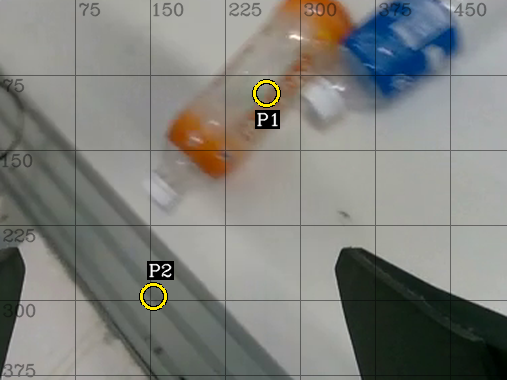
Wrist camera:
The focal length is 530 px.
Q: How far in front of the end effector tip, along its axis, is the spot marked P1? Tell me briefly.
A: It's 24.7 centimetres.
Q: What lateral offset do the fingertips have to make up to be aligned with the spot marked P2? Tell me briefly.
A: 2.3 centimetres to the left, approximately.
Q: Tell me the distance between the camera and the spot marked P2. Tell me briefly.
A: About 44.8 centimetres.
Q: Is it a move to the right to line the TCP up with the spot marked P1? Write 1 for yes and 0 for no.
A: 1
